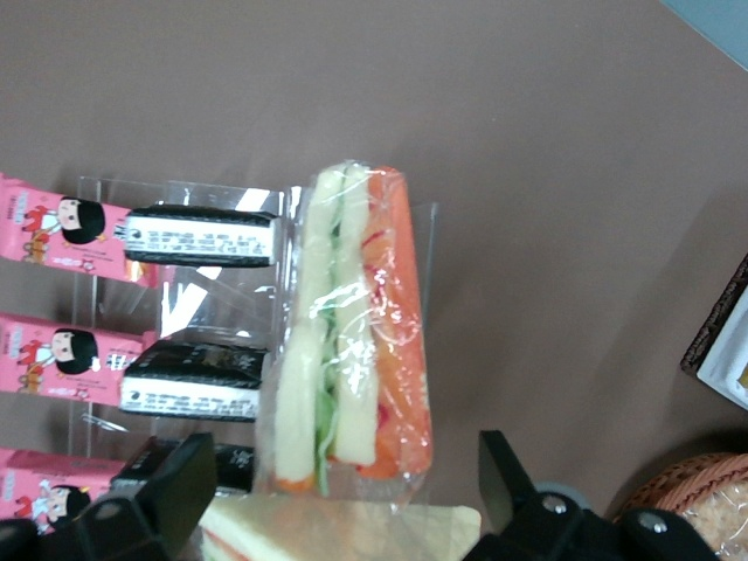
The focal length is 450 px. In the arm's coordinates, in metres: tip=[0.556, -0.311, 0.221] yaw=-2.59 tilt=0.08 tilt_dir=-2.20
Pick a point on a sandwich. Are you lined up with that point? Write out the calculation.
Sandwich: at (340, 528)
Going straight down, the gripper lands at: (350, 435)
Gap right in the image ≈ -0.006 m
Gap up in the image ≈ -0.067 m
Image right, in the arm's axes = (cos(yaw), sin(yaw)) = (cos(-2.59), sin(-2.59)) = (-0.852, -0.524)
Image up, in the arm's axes = (-sin(yaw), cos(yaw)) = (0.524, -0.852)
Move = gap right · image right + gap up · image up = -0.006 · (-0.852, -0.524) + (-0.067) · (0.524, -0.852) = (-0.030, 0.060) m
New position = tip + move = (0.556, -0.311) + (-0.030, 0.060) = (0.526, -0.251) m
Length of the move = √((-0.030)² + 0.060²) = 0.067 m
Lined up (within 0.02 m)? 0.067 ≥ 0.02, so no
